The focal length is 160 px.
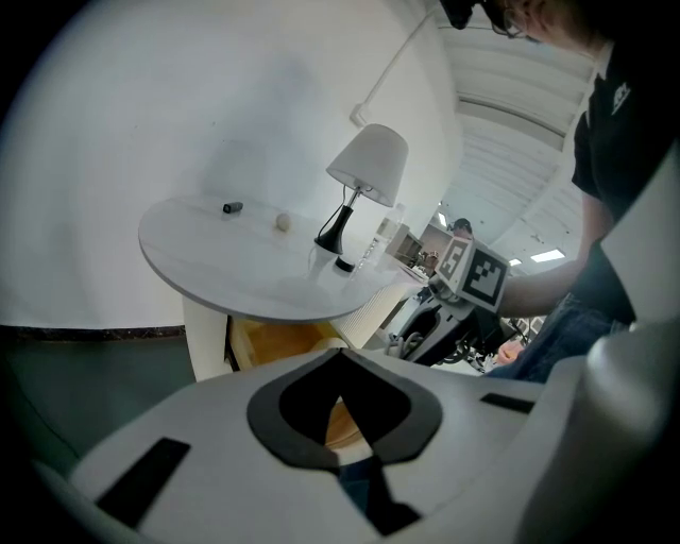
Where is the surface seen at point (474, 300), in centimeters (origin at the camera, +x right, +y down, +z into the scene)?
(14.9, 3.2, 14.8)

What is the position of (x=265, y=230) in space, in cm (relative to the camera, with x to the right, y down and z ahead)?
(-18.4, -10.1, 36.1)

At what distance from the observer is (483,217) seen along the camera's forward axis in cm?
322.3

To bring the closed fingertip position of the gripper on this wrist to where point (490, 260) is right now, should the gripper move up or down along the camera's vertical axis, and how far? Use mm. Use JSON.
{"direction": "up", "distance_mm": 66}

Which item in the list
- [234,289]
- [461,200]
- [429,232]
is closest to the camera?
[234,289]

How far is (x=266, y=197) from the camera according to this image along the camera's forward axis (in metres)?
0.596

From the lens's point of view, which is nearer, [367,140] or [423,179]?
[367,140]

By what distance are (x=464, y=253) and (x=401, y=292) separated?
2.850 feet

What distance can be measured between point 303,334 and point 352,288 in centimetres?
23.0

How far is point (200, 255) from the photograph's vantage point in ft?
0.554

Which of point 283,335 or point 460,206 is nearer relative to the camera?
point 283,335

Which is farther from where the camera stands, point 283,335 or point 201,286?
point 283,335

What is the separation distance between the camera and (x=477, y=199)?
280.5 centimetres

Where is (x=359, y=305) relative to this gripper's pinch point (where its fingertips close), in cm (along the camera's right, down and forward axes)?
(2.3, 0.2, 15.1)

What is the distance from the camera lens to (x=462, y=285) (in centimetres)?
15.3

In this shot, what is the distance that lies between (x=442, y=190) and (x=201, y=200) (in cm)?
269.3

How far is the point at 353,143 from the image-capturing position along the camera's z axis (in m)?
0.347

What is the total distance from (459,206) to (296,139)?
479.4 cm

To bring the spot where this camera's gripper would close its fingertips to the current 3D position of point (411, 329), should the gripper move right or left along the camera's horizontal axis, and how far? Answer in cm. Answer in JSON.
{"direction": "right", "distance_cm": 10.9}

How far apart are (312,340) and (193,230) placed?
0.382 metres

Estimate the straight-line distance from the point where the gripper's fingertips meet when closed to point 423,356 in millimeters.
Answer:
129

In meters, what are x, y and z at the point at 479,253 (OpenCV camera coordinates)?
(0.157, -0.021, 0.148)

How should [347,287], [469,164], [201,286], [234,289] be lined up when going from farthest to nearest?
[469,164] → [347,287] → [234,289] → [201,286]

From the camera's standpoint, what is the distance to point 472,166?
6.798 ft

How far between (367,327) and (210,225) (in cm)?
104.1

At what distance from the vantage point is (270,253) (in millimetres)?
277

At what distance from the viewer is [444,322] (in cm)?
18.2
